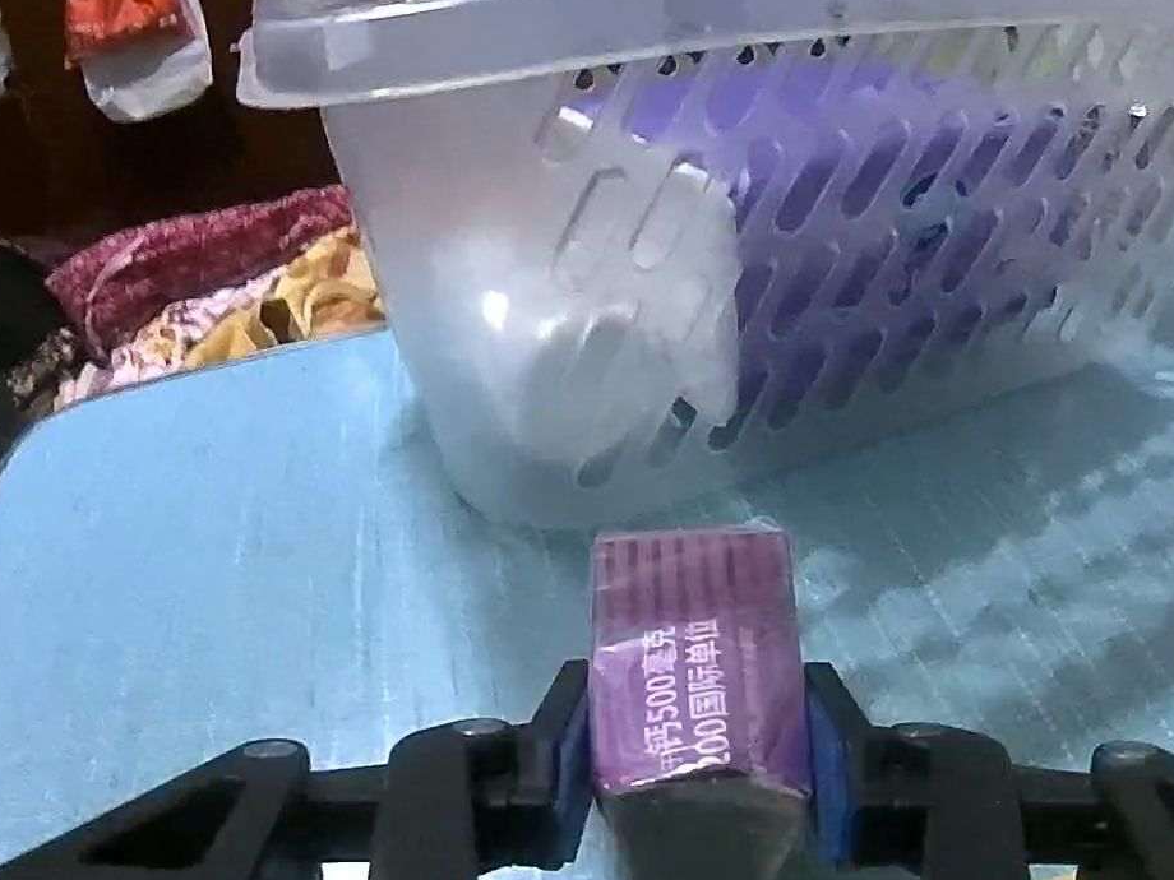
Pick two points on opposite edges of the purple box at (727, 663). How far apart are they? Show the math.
Physical size ~ 2.9 cm
Edge pixels: (591, 671), (801, 660)
Apparent size = sqrt((801 - 591)**2 + (671 - 660)**2) = 210 px
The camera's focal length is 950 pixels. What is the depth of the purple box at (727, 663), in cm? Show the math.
Distance = focal length * physical size / apparent size = 950 * 2.9 / 210 = 13.1 cm
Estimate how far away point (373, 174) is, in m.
0.168
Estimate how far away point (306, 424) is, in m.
0.279
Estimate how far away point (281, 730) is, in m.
0.183
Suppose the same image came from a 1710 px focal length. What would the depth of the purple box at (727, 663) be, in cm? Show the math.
Distance = focal length * physical size / apparent size = 1710 * 2.9 / 210 = 23.6 cm
